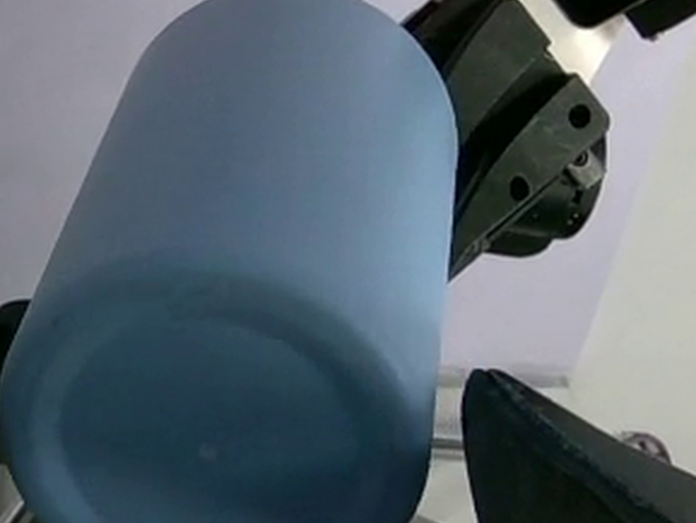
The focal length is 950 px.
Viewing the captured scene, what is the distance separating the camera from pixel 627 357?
1.062m

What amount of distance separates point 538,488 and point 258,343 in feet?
0.126

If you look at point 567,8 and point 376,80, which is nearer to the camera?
point 376,80

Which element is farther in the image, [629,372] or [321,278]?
[629,372]

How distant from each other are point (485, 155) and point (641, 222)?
0.735m

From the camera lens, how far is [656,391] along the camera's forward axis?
1.093m

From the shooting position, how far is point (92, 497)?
0.440 ft

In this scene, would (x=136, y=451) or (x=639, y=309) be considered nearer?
(x=136, y=451)

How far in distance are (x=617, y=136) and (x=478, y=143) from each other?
65.5 cm

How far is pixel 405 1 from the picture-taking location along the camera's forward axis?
2.629 feet

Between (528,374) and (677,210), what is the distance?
9.02 inches

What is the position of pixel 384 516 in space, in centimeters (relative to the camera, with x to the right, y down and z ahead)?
(0.5, 3.6, 13.3)

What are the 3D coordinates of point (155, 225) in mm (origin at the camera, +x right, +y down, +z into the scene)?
(-26, -5, 126)

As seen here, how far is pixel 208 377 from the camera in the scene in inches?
4.89

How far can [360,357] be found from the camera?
12.3 cm

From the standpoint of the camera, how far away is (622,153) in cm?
90.7

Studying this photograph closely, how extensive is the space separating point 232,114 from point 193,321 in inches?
1.69

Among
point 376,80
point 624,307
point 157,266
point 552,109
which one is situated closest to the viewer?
point 157,266

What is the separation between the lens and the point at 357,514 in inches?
5.21

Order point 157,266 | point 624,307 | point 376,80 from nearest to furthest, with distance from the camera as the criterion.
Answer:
point 157,266, point 376,80, point 624,307

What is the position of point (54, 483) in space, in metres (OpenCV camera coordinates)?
(-0.043, 0.032, 0.133)

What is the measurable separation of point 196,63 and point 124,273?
0.060 meters

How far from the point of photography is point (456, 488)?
107.9 centimetres
